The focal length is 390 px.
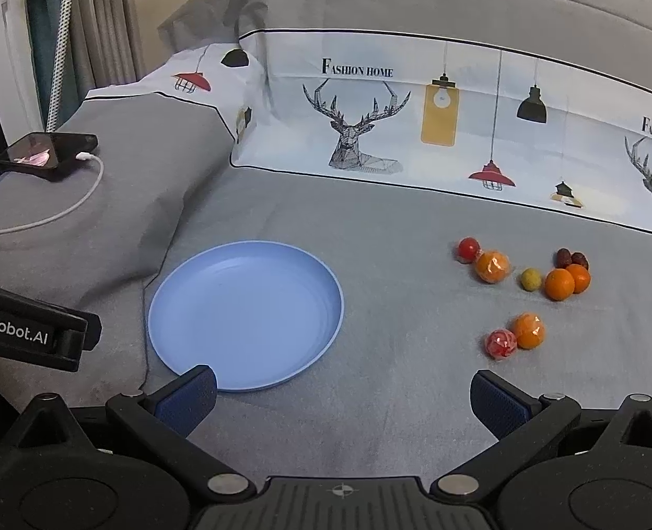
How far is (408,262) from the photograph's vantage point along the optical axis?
0.469m

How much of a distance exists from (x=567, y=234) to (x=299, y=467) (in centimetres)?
48.8

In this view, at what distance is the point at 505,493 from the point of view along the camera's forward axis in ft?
0.165

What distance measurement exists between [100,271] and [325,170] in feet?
1.316

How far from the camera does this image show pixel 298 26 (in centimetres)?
62.1

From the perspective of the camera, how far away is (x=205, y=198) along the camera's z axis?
0.570 meters

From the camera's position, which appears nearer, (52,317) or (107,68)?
(52,317)

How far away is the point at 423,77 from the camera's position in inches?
24.55

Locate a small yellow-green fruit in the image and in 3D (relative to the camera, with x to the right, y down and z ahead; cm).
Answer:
(532,279), at (24.4, 1.6, 41.8)

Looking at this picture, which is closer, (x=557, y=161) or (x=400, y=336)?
(x=400, y=336)

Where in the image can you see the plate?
(246,314)

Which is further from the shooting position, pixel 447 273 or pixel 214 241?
pixel 214 241

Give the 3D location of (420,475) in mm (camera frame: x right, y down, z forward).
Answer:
(74, 167, 272)

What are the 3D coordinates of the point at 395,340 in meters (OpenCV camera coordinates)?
(0.069, 0.075, 0.381)

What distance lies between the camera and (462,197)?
0.575 m

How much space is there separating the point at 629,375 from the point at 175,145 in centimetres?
61.2

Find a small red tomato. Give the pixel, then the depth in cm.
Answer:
(468, 248), 45.7 cm

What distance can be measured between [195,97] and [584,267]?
616mm

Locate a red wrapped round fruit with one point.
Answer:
[500,345]

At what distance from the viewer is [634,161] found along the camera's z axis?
556 mm

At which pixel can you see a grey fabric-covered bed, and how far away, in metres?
[400,400], 0.328 metres

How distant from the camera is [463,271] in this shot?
455mm
